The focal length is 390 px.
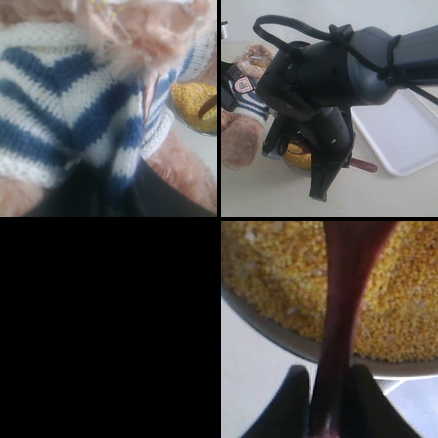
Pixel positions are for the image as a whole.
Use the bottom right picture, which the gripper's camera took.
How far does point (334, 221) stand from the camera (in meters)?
0.093

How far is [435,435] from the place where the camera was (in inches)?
11.23

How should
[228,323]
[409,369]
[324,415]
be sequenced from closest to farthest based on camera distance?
[324,415] → [409,369] → [228,323]

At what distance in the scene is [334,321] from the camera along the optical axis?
10.1cm

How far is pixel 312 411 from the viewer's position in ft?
0.359

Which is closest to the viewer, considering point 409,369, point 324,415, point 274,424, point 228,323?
point 274,424

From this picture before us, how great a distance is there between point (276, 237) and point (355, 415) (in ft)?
0.166

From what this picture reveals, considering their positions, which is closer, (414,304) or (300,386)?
(300,386)

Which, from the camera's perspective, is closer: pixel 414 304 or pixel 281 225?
pixel 281 225

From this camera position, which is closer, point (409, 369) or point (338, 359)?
point (338, 359)

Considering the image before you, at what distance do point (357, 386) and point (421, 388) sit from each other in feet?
0.515

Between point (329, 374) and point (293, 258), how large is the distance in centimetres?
3.3

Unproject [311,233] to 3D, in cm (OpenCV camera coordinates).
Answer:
(-0.5, -2.6, 10.6)

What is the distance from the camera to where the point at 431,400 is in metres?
0.261

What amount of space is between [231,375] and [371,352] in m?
0.099

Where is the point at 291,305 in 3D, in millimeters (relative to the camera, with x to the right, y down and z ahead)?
(-12, -7, 118)

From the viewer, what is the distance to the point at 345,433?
0.117 m

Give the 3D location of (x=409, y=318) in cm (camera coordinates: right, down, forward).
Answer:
(2.6, -0.4, 13.0)

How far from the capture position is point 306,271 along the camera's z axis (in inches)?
4.46

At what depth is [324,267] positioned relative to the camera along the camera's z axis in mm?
115

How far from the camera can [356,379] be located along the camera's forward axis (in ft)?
0.356

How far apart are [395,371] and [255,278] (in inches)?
2.38

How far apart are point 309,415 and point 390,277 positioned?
0.156 feet
